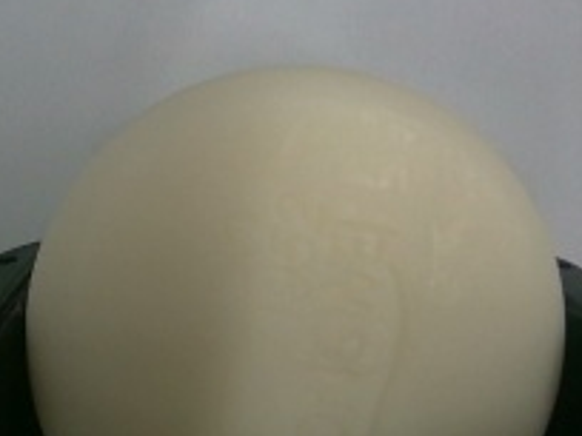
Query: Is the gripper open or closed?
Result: Open, fingers wide apart
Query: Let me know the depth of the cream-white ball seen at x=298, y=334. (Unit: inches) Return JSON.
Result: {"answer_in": 2.6}
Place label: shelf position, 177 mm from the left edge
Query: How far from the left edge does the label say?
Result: 177 mm
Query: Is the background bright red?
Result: No, it's pale grey.
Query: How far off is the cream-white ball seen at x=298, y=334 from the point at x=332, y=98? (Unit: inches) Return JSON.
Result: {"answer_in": 1.1}
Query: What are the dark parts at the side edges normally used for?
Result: They look like gripper fingers, which are used for grasping and holding things.
